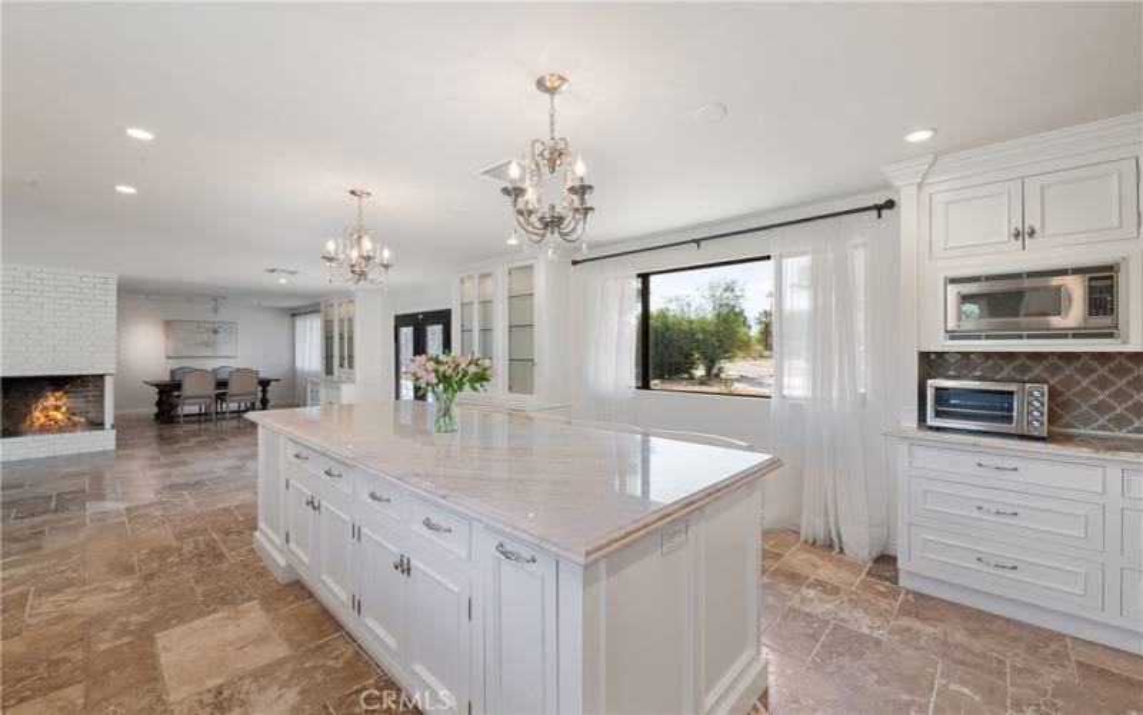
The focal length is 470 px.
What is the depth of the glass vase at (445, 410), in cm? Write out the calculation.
Edges: (444, 389), (444, 432)
Real size: about 22.9 cm
Apparent size = 432 - 389 = 43 px
Depth = focal length * real size / apparent size = 470 * 22.9 / 43 = 250.3 cm
